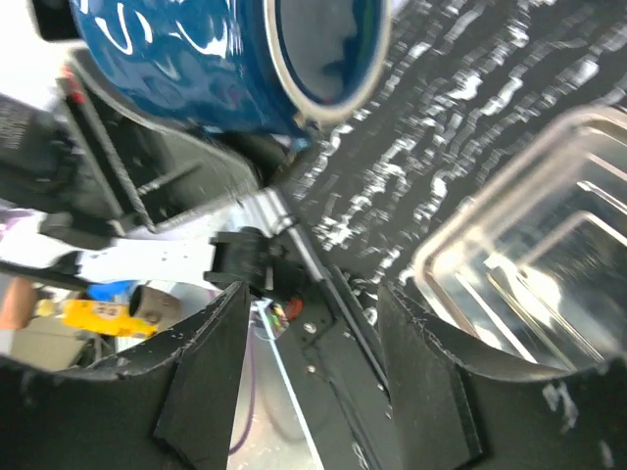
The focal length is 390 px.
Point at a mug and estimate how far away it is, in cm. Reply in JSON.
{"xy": [286, 68], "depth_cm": 10.8}
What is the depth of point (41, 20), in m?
0.194
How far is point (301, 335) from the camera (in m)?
0.544
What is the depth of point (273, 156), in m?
0.172
